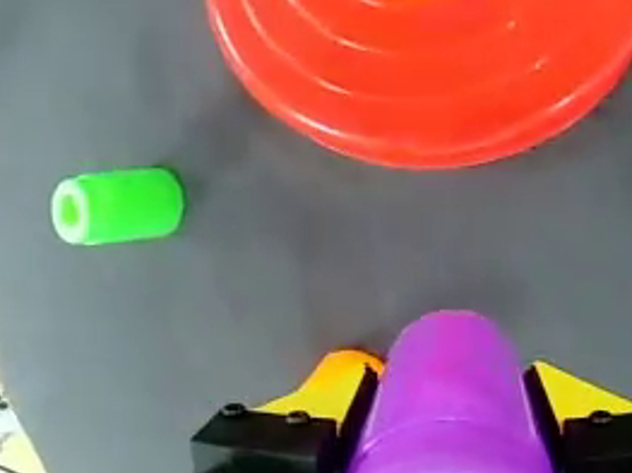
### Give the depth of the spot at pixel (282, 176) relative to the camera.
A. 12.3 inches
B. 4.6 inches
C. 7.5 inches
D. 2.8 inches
C. 7.5 inches

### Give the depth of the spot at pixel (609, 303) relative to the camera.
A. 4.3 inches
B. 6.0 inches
B. 6.0 inches

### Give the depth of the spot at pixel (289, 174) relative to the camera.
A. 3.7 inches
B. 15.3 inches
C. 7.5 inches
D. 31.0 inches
C. 7.5 inches

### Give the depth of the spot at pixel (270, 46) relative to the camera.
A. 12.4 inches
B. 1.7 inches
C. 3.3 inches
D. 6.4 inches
D. 6.4 inches

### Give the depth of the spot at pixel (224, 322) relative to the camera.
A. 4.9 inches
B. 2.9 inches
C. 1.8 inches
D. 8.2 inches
D. 8.2 inches

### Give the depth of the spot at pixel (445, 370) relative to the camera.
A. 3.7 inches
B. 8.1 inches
A. 3.7 inches

